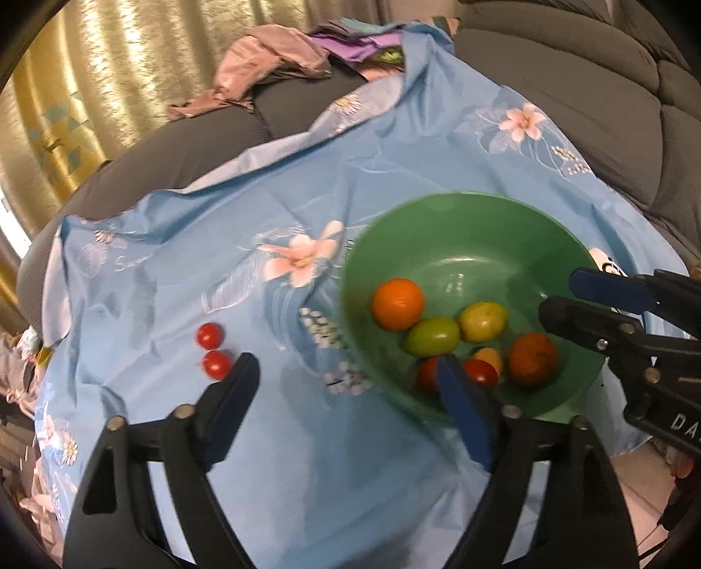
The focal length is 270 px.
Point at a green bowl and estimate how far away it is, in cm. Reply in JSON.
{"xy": [465, 247], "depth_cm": 25.3}
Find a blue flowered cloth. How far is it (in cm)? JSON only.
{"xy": [327, 477], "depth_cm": 16.3}
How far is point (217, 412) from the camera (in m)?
0.068
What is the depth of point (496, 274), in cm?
24.1
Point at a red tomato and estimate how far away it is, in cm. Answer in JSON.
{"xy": [210, 335], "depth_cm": 24.8}
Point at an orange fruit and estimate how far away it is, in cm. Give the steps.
Position in the image: (398, 301)
Edges: (397, 278), (397, 331)
Span in the image = 331 - 278 = 53 px
True span ≈ 4.3 cm
Distance from the camera = focal length × true span / span in the image = 270 × 4.3 / 53 = 21.9 cm
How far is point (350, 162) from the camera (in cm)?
40.7
